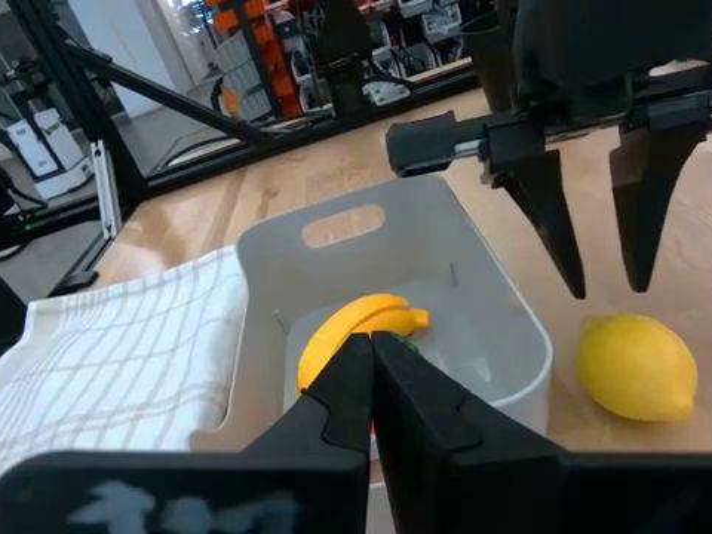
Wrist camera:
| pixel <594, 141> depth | 0.458 metres |
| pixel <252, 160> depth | 0.723 metres |
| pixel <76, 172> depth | 5.062 metres |
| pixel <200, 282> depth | 0.418 metres |
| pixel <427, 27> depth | 2.208 metres |
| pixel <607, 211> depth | 0.360 metres |
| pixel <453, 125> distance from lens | 0.218 metres |
